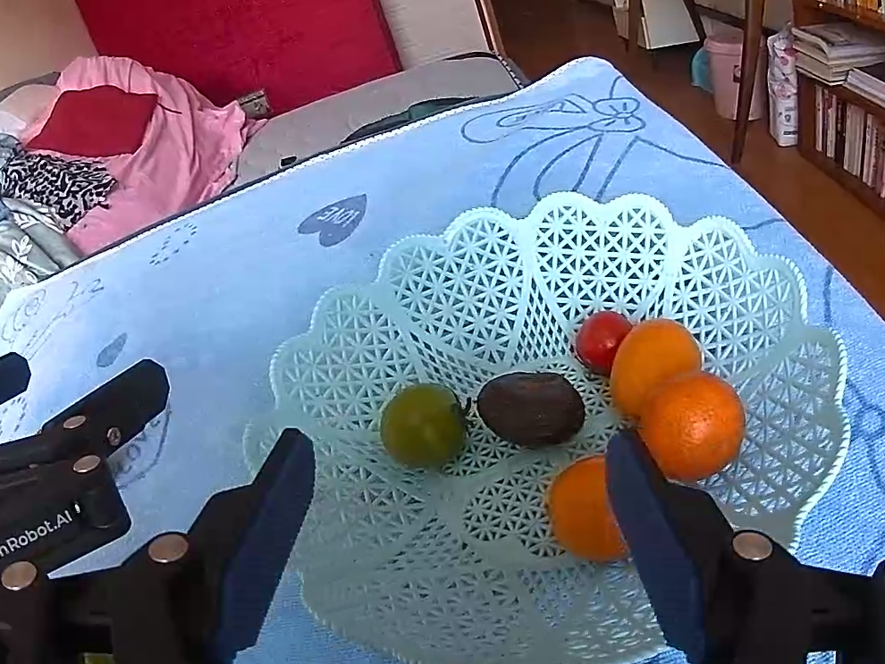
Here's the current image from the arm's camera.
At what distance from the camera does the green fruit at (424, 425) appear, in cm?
21.2 cm
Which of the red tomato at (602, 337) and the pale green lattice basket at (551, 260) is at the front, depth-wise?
the red tomato
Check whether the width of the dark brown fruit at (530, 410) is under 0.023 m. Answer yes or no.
no
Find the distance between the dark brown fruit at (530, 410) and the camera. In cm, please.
20.6 cm
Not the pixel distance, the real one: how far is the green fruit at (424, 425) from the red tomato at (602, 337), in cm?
8.5 cm
